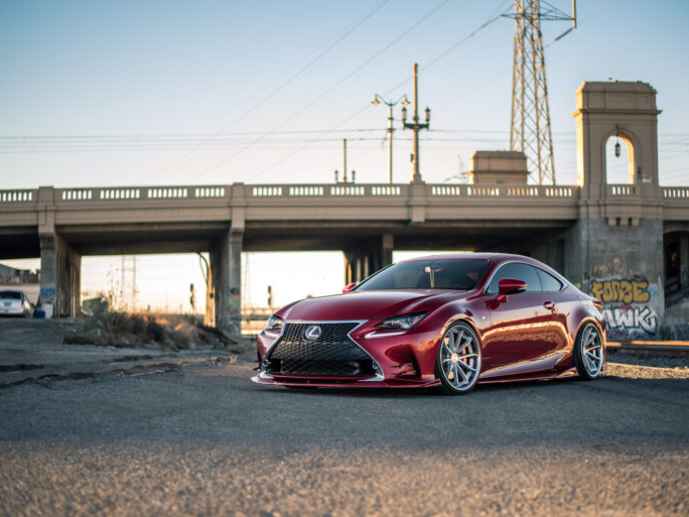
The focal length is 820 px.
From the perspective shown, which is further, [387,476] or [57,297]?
[57,297]

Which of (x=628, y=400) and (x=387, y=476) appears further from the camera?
(x=628, y=400)

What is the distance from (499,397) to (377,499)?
13.8 feet

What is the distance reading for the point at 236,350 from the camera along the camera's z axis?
22.8m

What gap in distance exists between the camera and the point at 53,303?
43.1m

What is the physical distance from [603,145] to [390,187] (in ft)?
41.9

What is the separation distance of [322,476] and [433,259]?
5.56 meters

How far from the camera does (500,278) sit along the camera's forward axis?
350 inches

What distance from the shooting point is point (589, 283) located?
42563 mm

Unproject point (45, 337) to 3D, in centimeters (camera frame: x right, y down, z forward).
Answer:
(-807, 212, 2222)

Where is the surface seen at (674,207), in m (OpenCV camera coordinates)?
(18.39, -2.86, 45.48)

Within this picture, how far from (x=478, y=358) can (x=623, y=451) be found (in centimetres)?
335

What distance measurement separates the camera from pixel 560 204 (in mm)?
43545

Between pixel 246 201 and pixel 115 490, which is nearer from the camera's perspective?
pixel 115 490

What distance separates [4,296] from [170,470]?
47.6 m

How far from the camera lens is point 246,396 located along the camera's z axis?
24.4 feet

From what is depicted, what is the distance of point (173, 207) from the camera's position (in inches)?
1680

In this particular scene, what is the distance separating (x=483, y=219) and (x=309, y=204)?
9282 millimetres

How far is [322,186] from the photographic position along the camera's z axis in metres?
43.2

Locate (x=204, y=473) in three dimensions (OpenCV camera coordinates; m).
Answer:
(-0.69, 1.07, 4.08)

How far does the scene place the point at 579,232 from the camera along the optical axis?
43254mm

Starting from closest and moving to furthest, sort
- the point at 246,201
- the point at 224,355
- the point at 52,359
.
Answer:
1. the point at 52,359
2. the point at 224,355
3. the point at 246,201

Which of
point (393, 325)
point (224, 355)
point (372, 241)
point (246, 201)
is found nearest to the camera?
point (393, 325)
